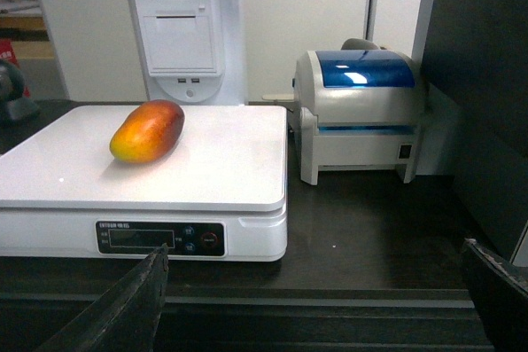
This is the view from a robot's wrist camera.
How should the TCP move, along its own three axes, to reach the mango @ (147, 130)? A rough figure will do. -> 156 mm to the left, then 82 mm down, then 287 mm forward
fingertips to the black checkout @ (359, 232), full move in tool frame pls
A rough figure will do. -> 89 mm to the right, then 214 mm down, then 277 mm forward
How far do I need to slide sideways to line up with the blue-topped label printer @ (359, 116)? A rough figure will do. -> 96 mm to the right
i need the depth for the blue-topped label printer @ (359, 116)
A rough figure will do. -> 485 mm
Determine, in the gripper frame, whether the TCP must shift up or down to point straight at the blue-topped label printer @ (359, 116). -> down
